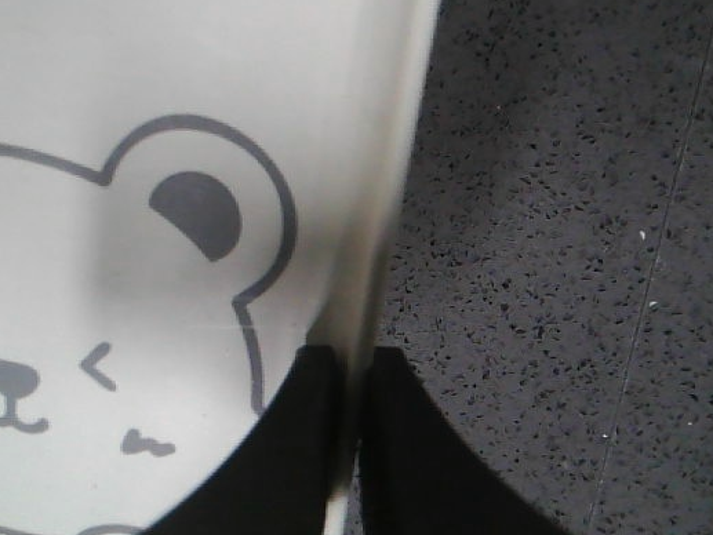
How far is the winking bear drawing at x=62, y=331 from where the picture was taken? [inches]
Approximately 5.4 inches

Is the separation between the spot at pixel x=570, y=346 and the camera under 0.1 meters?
No

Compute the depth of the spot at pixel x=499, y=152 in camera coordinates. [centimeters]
Approximately 25.2 centimeters

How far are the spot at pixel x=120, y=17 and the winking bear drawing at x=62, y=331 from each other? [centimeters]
Approximately 6.2 centimeters

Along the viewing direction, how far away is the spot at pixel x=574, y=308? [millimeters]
Approximately 254 millimeters

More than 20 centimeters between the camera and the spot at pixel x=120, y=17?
No

